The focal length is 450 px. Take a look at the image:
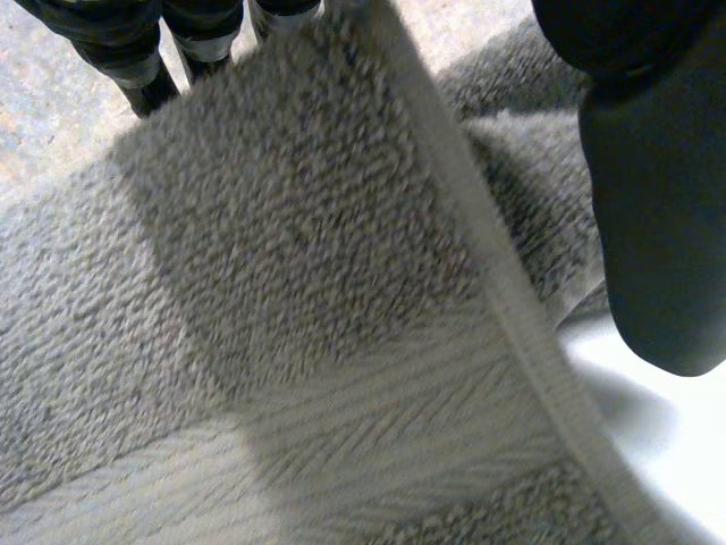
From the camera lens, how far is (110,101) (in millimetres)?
525

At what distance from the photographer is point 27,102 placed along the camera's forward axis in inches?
19.56

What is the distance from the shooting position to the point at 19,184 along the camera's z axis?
51.7 centimetres

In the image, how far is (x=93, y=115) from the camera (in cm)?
52.3

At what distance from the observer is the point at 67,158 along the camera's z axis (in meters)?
0.527

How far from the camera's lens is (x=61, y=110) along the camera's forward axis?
0.510 meters

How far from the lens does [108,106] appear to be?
1.726ft

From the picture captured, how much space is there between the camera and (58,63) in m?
0.496

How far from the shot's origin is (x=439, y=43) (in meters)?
0.658
